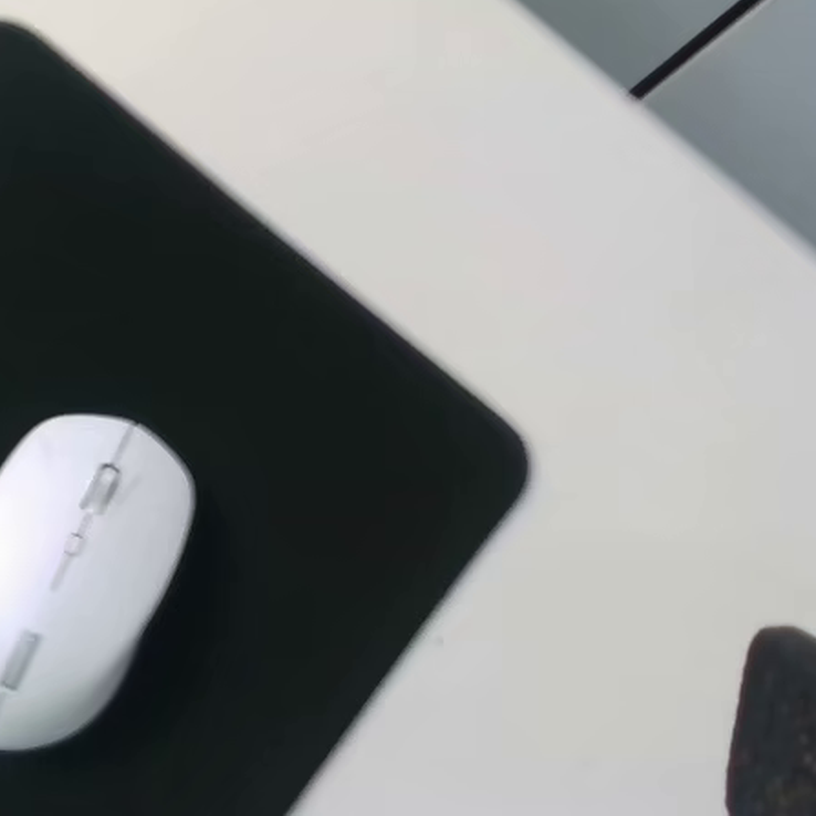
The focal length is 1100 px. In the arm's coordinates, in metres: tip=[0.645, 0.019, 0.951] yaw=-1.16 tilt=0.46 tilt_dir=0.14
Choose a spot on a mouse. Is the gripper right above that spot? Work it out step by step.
Mouse: at (59, 579)
Spot straight below the gripper: (184, 521)
Gap right in the image ≈ -0.037 m
Gap up in the image ≈ -0.014 m
Image right, in the arm's axes = (cos(yaw), sin(yaw)) = (cos(-1.16), sin(-1.16)) = (0.399, -0.917)
Image up, in the arm's axes = (-sin(yaw), cos(yaw)) = (0.917, 0.399)
Move = gap right × image right + gap up × image up = -0.037 × (0.399, -0.917) + (-0.014) × (0.917, 0.399) = (-0.028, 0.028) m
New position = tip + move = (0.645, 0.019) + (-0.028, 0.028) = (0.617, 0.047) m
Length of the move = √((-0.028)² + 0.028²) = 0.040 m
Lined up (within 0.02 m)? 0.040 ≥ 0.02, so no
